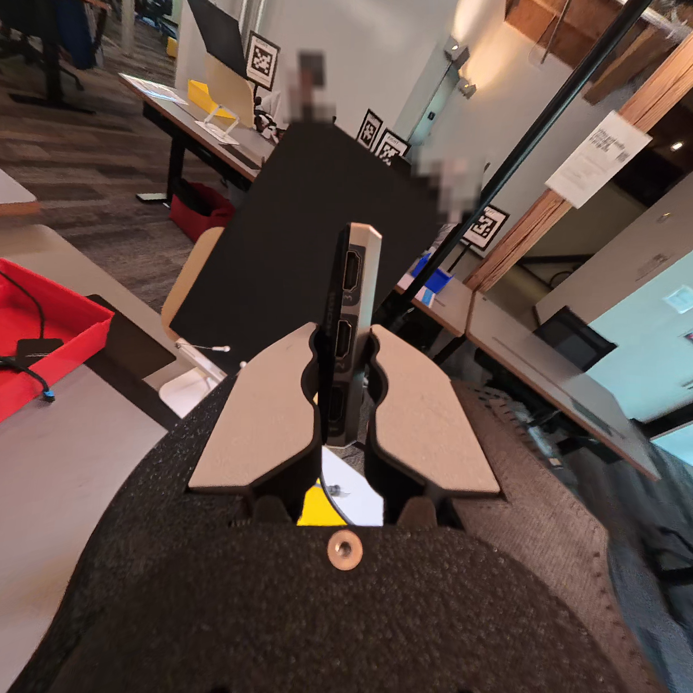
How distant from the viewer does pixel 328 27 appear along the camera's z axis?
3576mm

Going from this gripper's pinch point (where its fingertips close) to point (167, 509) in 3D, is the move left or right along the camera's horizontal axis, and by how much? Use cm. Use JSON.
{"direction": "left", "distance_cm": 3.5}

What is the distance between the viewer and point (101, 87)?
311.8 cm

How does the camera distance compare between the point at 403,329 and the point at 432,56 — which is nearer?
the point at 403,329

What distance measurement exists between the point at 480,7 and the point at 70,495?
584.2cm

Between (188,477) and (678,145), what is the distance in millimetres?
7820

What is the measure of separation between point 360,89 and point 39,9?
119.23 inches

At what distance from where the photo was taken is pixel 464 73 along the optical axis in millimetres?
4730

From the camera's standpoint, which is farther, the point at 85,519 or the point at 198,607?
the point at 85,519

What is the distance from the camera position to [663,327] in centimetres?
361.7

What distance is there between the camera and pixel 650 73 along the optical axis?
3.807 m

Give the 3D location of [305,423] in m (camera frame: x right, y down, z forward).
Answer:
(-0.011, 0.021, 0.078)

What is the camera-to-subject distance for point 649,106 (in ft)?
5.351

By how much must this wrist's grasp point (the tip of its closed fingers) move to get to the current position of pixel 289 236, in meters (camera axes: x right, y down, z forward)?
(-0.092, -0.171, 0.330)

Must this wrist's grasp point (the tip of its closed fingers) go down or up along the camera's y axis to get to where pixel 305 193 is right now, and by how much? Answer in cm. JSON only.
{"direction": "up", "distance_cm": 23.5}

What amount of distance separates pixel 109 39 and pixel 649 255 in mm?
8135

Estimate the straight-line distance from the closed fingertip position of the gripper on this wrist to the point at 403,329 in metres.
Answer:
2.306

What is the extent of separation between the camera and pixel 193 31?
3.691 meters

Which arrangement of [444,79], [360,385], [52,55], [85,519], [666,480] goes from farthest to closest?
[444,79]
[666,480]
[52,55]
[85,519]
[360,385]

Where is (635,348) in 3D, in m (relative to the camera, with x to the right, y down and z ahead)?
(3.787, 0.021, 3.816)

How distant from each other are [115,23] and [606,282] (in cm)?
849.9

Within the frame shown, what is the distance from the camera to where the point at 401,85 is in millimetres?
3565

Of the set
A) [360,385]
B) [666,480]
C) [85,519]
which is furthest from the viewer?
[666,480]

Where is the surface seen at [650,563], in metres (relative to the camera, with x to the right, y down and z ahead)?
(2.318, 1.658, 2.216)

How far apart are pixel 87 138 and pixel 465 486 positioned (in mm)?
3590

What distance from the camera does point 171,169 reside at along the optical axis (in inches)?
86.88

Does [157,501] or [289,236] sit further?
[289,236]
